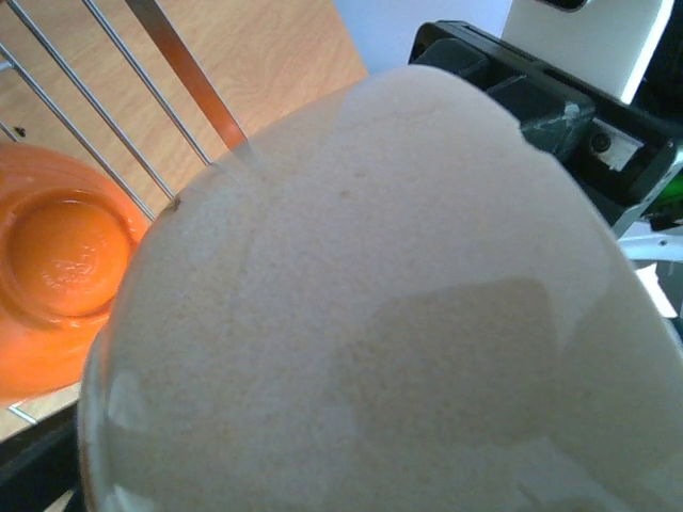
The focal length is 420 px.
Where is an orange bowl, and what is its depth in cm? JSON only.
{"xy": [72, 229], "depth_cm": 16.1}
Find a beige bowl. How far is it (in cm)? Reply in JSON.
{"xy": [382, 314], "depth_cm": 4.0}
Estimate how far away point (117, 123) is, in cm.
27.2
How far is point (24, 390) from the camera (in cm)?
16.2
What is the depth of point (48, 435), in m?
0.063
